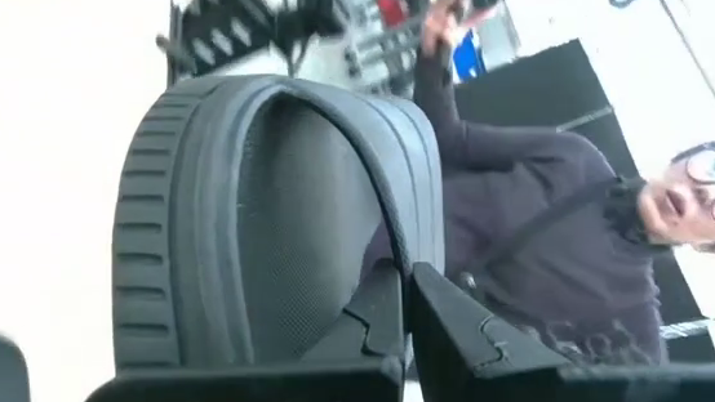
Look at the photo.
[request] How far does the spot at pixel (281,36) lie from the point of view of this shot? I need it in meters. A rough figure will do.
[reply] Depth: 0.83 meters.
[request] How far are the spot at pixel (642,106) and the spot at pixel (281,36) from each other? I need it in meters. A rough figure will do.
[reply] Looks like 3.45 meters.
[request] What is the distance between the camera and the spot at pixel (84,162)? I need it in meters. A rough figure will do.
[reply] Maybe 0.39 meters.
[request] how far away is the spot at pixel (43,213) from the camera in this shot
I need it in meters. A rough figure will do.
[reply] The camera is 0.34 meters from the spot at pixel (43,213).
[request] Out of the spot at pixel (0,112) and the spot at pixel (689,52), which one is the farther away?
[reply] Probably the spot at pixel (689,52).
